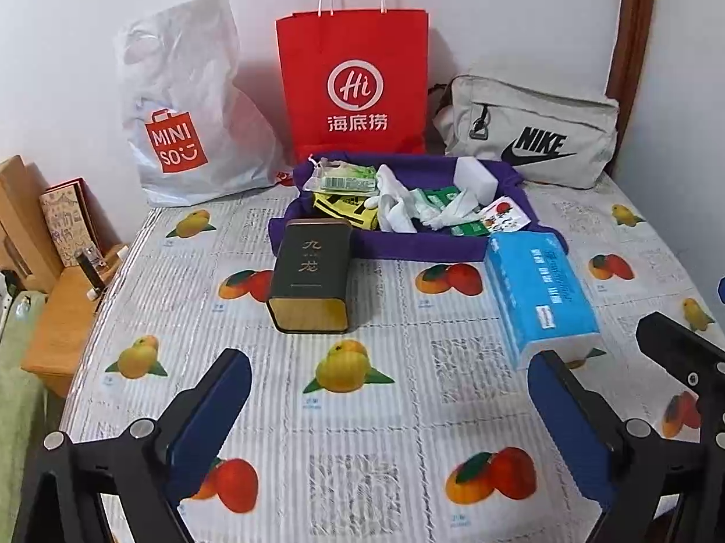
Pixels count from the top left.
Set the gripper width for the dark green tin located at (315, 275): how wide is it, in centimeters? 7.8 centimeters
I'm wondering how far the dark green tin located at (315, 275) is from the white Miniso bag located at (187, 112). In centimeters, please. 30.1 centimeters
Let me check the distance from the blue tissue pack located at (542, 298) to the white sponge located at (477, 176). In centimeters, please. 23.7 centimeters
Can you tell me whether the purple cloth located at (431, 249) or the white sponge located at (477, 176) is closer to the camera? the purple cloth
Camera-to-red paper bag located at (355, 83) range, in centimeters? 50.4 centimeters
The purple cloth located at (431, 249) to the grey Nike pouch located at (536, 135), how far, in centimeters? 30.0 centimeters
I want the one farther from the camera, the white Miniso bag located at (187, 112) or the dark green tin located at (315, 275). the white Miniso bag
